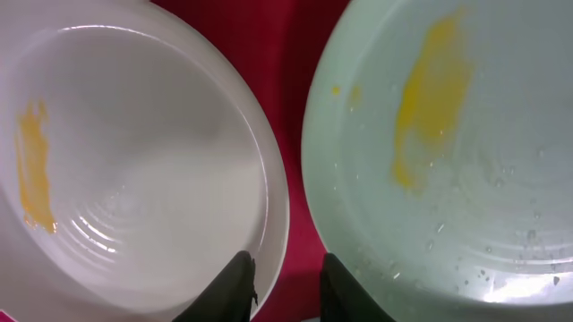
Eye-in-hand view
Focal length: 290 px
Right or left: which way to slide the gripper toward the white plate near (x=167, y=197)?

I'm going with left.

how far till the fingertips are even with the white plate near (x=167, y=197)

About 2.3 in.

